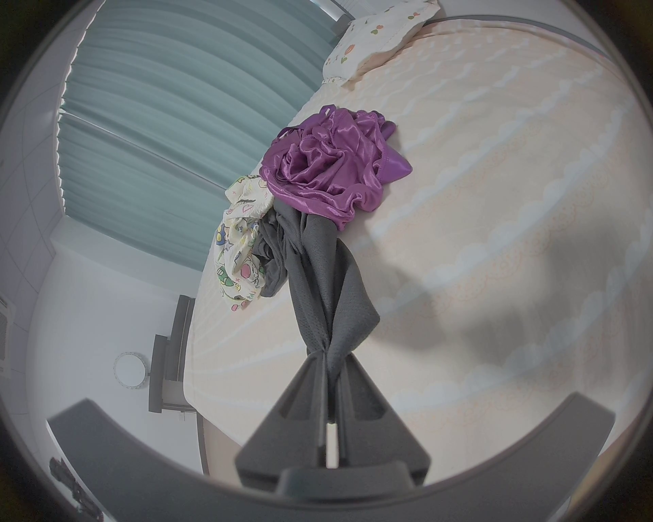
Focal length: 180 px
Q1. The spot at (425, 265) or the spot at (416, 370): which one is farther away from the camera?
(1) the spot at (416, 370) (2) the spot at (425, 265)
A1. 2

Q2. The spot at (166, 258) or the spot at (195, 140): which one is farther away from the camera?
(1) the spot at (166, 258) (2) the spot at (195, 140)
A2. 1

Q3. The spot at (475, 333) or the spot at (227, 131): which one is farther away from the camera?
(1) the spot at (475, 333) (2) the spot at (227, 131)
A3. 2

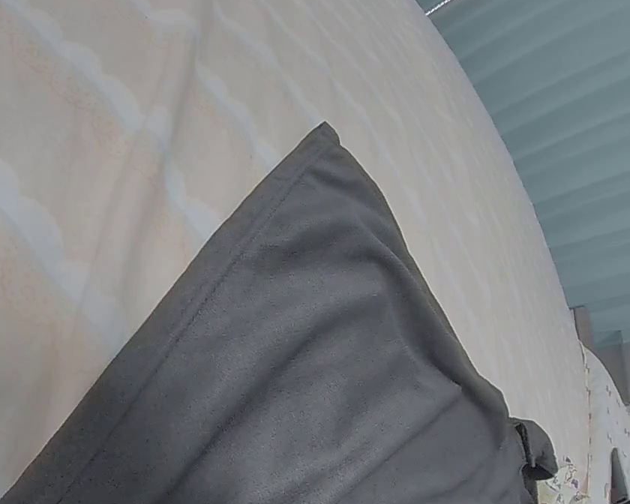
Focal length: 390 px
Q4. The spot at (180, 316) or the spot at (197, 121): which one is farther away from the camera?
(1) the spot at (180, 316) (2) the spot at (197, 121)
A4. 2

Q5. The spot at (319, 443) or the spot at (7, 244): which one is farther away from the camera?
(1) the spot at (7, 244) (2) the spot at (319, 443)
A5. 2

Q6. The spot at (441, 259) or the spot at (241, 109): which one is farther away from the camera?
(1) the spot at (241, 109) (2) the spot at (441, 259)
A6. 2

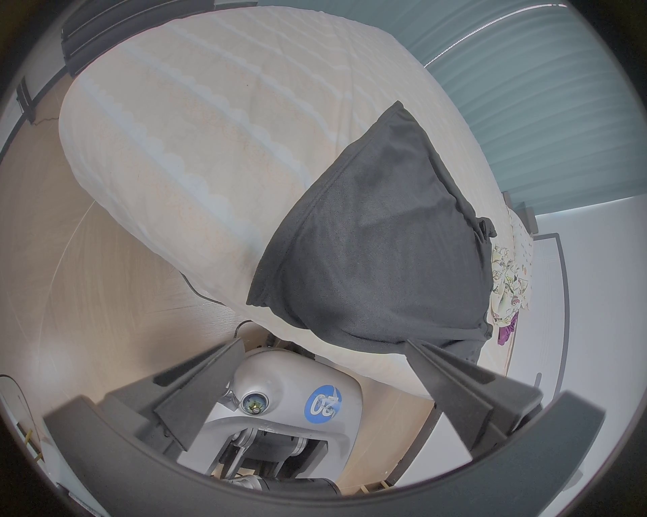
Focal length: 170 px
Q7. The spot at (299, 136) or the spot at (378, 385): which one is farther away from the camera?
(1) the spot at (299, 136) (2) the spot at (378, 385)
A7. 2

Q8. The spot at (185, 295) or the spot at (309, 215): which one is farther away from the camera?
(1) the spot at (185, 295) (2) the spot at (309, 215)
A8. 1

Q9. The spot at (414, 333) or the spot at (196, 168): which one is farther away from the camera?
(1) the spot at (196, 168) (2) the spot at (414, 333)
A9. 2

